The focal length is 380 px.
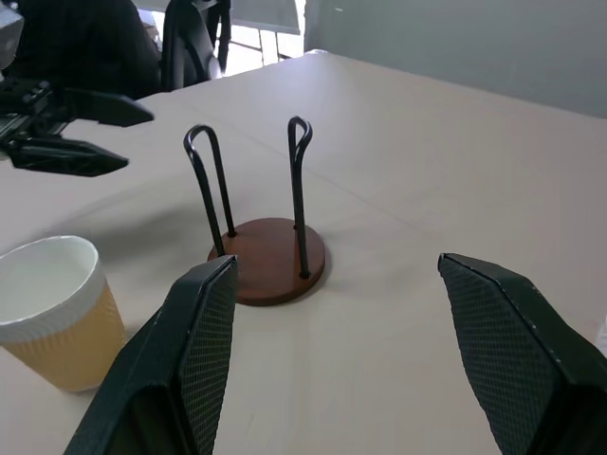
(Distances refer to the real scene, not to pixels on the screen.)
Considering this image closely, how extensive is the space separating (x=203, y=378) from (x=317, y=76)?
77.7cm

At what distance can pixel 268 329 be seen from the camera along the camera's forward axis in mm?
284

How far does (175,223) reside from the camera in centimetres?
38.7

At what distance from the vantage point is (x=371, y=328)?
278 mm

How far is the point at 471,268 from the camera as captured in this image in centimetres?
8.6

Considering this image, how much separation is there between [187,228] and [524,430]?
35.1 centimetres

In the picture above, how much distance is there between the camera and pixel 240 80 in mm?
781

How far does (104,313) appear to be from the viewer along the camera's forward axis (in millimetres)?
230

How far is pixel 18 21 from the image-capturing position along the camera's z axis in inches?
10.66

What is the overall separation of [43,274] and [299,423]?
0.192 metres

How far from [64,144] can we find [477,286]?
0.959 ft

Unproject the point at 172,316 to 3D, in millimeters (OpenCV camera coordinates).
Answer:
(-24, 17, 70)

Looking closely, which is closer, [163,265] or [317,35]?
[163,265]

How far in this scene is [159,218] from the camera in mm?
395

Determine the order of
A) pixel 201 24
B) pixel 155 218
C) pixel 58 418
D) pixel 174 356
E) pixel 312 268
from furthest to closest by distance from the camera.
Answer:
pixel 201 24
pixel 155 218
pixel 312 268
pixel 58 418
pixel 174 356

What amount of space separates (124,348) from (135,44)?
1092mm

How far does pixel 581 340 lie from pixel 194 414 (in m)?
0.068

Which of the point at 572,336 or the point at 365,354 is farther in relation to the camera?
the point at 365,354

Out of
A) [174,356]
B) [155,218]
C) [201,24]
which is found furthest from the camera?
[201,24]

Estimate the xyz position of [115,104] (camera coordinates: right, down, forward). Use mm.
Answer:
(-164, -110, 331)

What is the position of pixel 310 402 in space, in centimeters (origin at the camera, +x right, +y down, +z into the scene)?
(0.7, 11.1, 23.7)

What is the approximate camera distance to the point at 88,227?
388 mm
